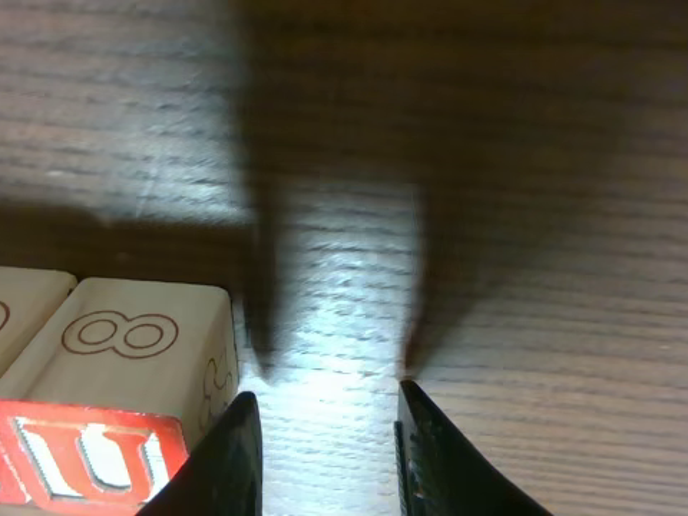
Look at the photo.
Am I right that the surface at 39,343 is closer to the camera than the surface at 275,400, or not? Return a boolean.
true

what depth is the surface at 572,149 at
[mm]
73

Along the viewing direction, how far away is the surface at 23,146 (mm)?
74

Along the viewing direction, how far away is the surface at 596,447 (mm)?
111

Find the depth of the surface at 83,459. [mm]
70

